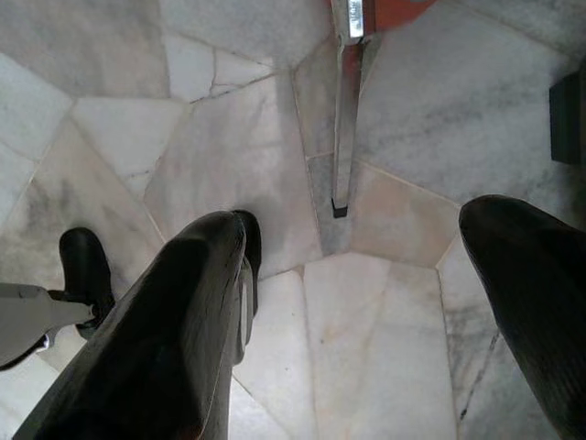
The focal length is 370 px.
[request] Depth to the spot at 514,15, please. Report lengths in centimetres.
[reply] 59 cm.
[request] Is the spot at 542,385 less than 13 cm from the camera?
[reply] Yep.
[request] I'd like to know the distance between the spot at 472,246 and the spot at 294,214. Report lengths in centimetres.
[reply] 53 cm.
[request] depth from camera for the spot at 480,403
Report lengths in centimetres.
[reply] 66 cm.
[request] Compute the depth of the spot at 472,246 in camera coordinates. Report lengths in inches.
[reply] 4 in.
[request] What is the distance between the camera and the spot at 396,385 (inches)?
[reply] 26 in.
